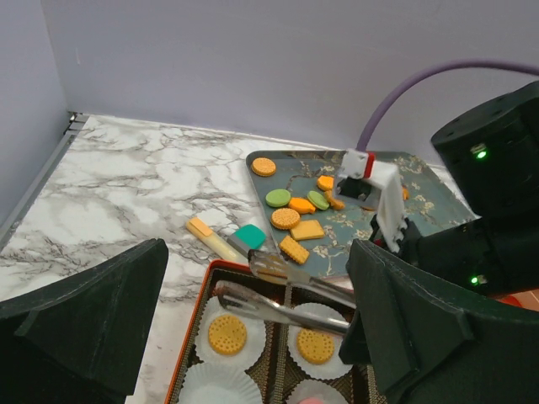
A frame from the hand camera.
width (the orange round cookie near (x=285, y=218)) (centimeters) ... 4.8
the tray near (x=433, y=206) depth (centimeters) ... 69.4
